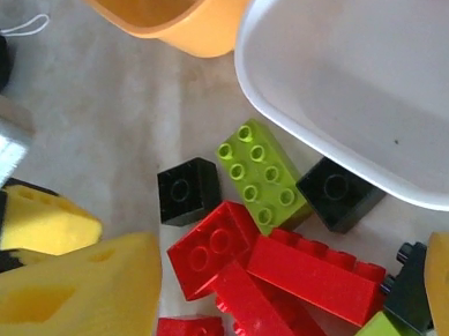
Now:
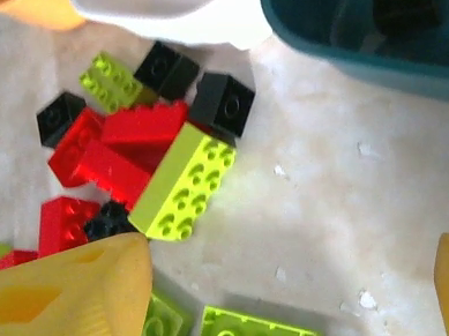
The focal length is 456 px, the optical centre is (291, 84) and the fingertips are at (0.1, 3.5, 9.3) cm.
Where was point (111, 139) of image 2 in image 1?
[264, 276]
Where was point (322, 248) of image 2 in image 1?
out of view
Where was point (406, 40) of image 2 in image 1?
out of view
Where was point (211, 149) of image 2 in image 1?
out of view
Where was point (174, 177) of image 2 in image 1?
out of view
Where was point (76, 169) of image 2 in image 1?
[206, 283]
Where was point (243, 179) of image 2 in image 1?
out of view
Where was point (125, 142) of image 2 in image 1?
[283, 290]
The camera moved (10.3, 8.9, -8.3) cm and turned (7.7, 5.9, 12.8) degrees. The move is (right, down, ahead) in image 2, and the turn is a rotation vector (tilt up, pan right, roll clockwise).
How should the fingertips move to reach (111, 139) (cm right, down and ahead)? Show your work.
Same point in image 1: (264, 276)
Lens distortion: small
With the camera's turn undone = (264, 276) rotated by (-7.7, -5.9, -12.8) degrees = (267, 361)
Parallax in y = 361 - 139 = 222 px
Pixels from centre = 361 - 84 = 277 px
Depth = (focal length * move down - pixels from centre * move ahead) / parallax = (456 * 8.9 - 277 * (-8.3)) / 222 = (4058.4 - (-2299.1)) / 222 = 6357.5 / 222 = 28.6 cm
Right of the camera = (x - centre x) * depth / focal length = (111 - 291) * 28.6 / 456 = -11.3 cm
Down from the camera = (y - centre y) * depth / focal length = (139 - 84) * 28.6 / 456 = 3.4 cm
Offset = (right, down, depth) - fingertips = (-11.3, 3.4, 28.6) - (0.1, 3.5, 9.3) = (-11.4, -0.1, 19.3) cm
Between the fingers? no
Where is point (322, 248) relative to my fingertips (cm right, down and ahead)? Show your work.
Same point in image 1: out of view, so can't triangulate
Depth by eye ~ 23.1 cm
Right of the camera = (x - centre x) * depth / focal length = (322 - 291) * 23.1 / 456 = 1.6 cm
Down from the camera = (y - centre y) * depth / focal length = (248 - 84) * 23.1 / 456 = 8.3 cm
Offset = (right, down, depth) - fingertips = (1.6, 8.3, 23.1) - (0.1, 3.5, 9.3) = (1.5, 4.8, 13.8) cm
Between the fingers? no
